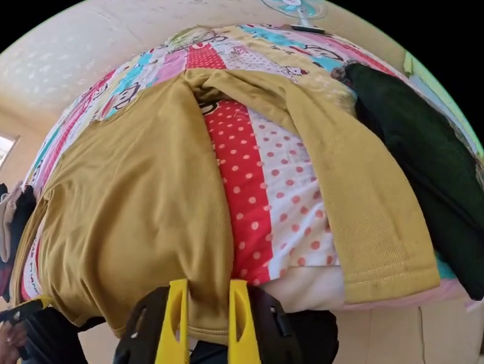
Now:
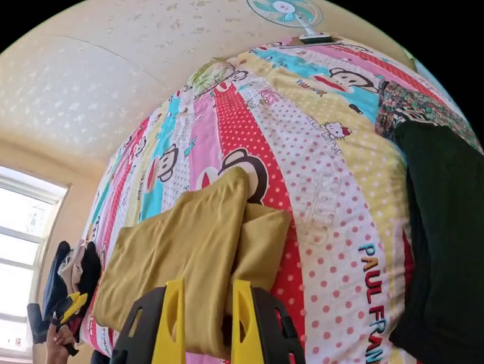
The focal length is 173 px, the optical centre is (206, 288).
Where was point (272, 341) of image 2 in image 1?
on the gripper
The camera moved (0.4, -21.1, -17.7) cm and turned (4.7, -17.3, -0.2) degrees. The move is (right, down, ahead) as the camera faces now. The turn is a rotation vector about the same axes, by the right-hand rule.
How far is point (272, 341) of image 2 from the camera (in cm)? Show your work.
In image 1: it moves with the camera, so can't triangulate
Estimated depth ≈ 7.5 cm
